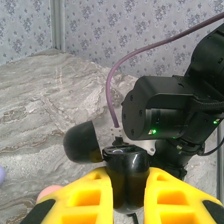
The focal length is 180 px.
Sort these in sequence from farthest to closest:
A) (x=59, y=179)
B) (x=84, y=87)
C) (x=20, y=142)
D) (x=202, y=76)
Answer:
(x=84, y=87) → (x=20, y=142) → (x=59, y=179) → (x=202, y=76)

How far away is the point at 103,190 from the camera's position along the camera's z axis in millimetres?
69

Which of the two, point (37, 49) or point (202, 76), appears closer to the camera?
point (202, 76)

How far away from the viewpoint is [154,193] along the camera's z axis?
0.066m

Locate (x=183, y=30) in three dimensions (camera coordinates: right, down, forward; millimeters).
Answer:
(239, -273, 593)

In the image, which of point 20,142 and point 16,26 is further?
point 16,26

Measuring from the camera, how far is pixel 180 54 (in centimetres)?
63.2

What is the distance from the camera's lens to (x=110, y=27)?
0.707 metres

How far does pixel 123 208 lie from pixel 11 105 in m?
0.466

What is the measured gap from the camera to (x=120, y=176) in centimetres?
7.9

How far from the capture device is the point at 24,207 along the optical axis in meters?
0.291

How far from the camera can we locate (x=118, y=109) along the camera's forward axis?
0.522 m

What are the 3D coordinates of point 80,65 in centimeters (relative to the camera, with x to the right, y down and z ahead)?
(-11.9, -17.8, 70.3)

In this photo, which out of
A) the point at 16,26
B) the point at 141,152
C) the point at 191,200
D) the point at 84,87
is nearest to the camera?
the point at 191,200

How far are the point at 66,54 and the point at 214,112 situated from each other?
691 millimetres

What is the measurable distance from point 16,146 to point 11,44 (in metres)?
0.433

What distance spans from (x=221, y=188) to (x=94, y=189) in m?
0.392

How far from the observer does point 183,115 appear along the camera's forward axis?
0.609ft

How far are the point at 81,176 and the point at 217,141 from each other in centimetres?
37.0

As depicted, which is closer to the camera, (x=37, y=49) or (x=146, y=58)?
(x=146, y=58)

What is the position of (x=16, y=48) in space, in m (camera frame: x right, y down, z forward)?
(-0.340, -0.225, 0.666)

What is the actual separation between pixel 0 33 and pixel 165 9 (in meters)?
0.538

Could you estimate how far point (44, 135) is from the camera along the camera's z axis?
1.341 feet
